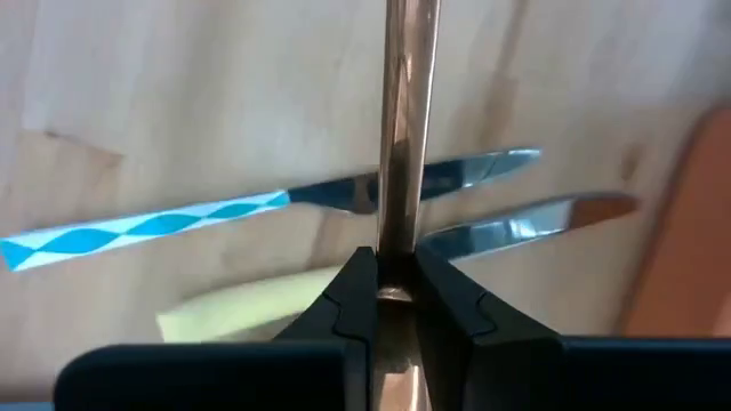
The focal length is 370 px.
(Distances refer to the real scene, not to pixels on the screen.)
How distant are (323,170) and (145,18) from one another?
9.5 cm

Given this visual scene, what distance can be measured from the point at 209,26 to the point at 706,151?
8.71 inches

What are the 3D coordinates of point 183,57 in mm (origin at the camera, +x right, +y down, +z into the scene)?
(-75, -61, 153)

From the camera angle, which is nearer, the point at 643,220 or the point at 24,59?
the point at 24,59

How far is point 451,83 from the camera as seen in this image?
6.28 inches

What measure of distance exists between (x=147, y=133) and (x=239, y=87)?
4.4 cm

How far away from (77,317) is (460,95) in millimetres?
198

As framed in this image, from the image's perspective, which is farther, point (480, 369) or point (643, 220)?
point (643, 220)

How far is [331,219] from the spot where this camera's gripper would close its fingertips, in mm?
62

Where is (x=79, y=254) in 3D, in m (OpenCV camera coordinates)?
(-0.119, 0.021, 0.154)

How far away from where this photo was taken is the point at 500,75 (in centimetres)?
16.0

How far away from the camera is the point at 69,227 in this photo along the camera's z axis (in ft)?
0.503

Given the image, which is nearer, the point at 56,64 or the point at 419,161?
the point at 419,161

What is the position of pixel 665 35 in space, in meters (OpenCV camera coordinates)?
(0.131, -0.073, 0.161)

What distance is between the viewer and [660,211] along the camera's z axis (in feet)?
0.562

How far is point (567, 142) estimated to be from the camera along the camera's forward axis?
0.165 meters

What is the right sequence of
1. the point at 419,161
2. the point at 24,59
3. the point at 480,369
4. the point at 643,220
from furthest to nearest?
the point at 643,220 > the point at 24,59 > the point at 419,161 > the point at 480,369

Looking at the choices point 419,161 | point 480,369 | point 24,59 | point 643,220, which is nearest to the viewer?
point 480,369

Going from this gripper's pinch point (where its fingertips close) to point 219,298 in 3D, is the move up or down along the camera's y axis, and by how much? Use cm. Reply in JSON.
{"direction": "down", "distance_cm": 2.2}

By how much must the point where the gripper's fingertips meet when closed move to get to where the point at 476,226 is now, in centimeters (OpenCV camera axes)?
(4.0, -0.8, 5.8)

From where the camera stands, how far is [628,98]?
6.44 inches

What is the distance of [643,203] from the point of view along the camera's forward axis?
0.171 meters

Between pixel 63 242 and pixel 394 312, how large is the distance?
14.5cm

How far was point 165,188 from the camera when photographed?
16.0 centimetres

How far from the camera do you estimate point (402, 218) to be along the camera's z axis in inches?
3.83

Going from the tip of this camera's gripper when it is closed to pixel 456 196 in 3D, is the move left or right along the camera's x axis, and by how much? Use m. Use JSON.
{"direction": "right", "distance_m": 0.031}

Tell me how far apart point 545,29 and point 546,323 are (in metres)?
0.134
